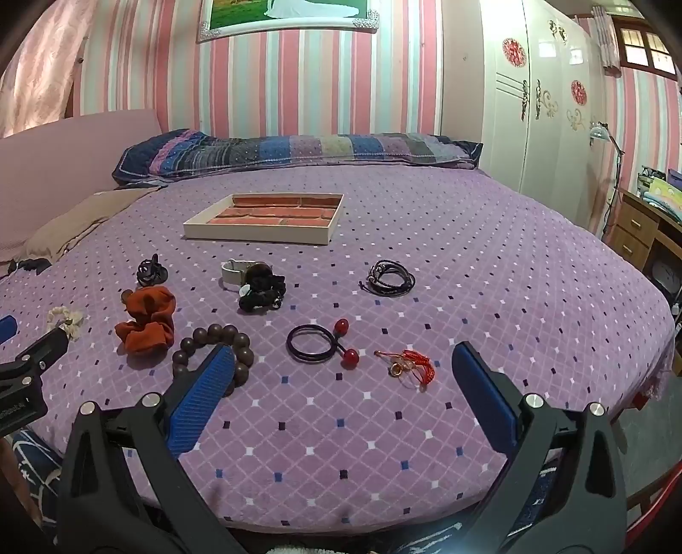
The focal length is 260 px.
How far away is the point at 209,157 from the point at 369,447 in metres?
1.459

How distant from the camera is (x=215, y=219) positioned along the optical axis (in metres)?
0.609

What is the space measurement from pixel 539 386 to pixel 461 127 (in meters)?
1.822

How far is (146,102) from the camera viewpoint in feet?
4.474

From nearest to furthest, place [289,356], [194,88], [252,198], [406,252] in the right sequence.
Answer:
[289,356] < [406,252] < [252,198] < [194,88]

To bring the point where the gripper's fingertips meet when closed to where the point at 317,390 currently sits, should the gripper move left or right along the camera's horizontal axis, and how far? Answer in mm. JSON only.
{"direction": "left", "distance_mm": 23}

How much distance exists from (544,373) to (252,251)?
0.492 meters

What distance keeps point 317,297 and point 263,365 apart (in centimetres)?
12.0

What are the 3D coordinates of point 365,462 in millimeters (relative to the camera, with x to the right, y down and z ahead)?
(21, 161, 179)

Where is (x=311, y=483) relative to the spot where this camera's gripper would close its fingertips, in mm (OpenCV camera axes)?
(-25, 137, 33)

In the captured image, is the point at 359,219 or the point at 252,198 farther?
the point at 252,198

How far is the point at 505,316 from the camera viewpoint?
0.304 metres

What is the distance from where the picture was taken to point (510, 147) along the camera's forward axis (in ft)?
4.336

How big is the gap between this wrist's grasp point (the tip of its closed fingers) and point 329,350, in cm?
14.6

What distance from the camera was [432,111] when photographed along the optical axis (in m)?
1.727

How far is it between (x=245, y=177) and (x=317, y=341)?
1.040 m

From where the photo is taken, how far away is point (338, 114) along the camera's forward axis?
170.6cm

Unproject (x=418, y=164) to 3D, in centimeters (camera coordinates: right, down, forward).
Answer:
(43.9, -60.1, 135.3)

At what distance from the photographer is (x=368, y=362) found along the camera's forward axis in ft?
0.856

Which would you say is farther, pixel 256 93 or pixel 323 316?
pixel 256 93

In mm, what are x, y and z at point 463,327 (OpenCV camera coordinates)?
(151, 69, 295)

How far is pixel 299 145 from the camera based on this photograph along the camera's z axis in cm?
125.4

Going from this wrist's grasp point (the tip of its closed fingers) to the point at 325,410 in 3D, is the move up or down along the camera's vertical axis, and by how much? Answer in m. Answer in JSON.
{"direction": "down", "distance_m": 0.091}

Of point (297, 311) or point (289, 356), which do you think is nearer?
point (289, 356)

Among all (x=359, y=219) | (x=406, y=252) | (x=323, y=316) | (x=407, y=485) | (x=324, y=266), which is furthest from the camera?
(x=359, y=219)

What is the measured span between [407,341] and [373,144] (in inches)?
50.54

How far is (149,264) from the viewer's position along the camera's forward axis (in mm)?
350
